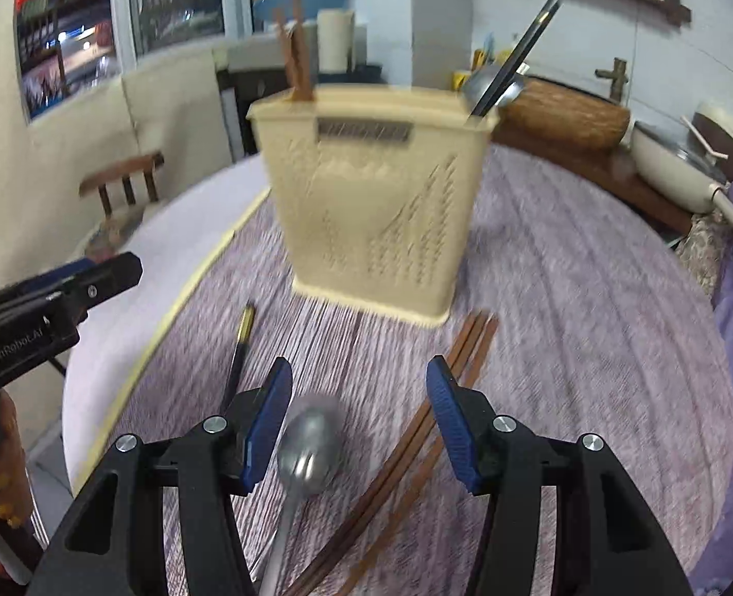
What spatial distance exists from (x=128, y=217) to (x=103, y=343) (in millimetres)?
545

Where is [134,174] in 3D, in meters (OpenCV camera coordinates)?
(-0.615, -0.319, 0.625)

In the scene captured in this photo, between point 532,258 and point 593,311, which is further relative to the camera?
point 532,258

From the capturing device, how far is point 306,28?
54.9 centimetres

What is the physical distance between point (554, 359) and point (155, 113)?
103.9 cm

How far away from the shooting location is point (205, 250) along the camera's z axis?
1.026 ft

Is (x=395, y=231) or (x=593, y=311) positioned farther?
(x=593, y=311)

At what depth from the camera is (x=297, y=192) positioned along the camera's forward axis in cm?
19.1

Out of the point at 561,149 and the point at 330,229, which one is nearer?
the point at 330,229

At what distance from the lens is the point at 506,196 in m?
0.387

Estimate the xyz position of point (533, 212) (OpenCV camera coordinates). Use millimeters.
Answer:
(216, -108, 359)

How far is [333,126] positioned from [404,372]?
0.161 metres

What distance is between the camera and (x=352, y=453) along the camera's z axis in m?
0.175

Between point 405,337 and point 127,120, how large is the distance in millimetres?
929

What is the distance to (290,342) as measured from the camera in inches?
9.17

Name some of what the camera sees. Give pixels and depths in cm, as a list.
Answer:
- blurred spoon [308, 453]: 15.9 cm

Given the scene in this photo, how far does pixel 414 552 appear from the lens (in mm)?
131

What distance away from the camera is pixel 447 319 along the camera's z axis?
24.4 cm
